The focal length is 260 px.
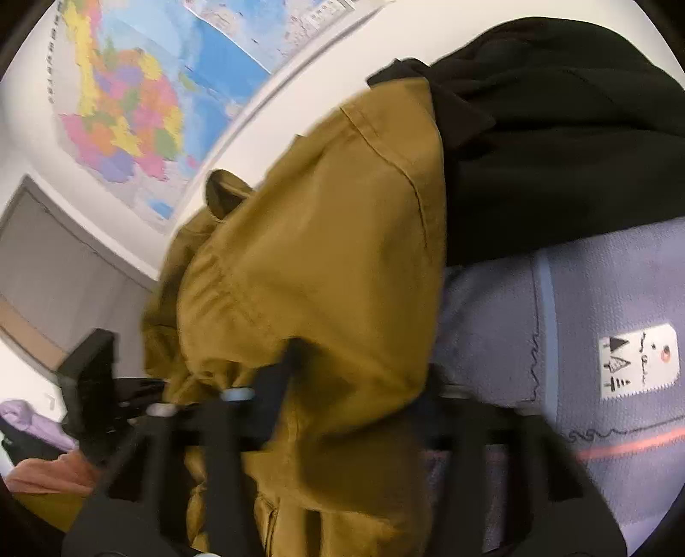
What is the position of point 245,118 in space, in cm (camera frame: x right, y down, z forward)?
(-14.0, -22.8, 31.6)

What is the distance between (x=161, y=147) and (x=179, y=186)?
114 millimetres

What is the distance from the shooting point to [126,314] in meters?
1.185

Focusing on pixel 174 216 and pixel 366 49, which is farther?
pixel 174 216

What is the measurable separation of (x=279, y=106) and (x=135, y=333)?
1.581 meters

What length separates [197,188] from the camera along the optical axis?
0.479 m

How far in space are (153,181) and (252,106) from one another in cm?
36.9

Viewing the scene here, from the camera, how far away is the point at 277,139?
34.4 cm

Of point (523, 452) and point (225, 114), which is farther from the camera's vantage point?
point (225, 114)

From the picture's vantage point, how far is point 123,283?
1182 millimetres

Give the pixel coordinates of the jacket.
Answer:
(316, 258)

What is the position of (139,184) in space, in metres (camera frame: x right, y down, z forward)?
(-0.512, -0.233, 0.497)

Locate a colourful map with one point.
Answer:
(140, 94)

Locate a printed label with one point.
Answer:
[641,362]

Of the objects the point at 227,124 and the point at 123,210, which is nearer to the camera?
the point at 227,124

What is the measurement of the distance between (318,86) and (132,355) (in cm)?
168.5

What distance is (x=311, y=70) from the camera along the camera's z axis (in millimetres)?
241

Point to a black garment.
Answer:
[556,128]

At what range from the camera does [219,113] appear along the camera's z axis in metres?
0.310

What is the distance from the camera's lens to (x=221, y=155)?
1.273 feet

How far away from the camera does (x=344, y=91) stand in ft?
0.855
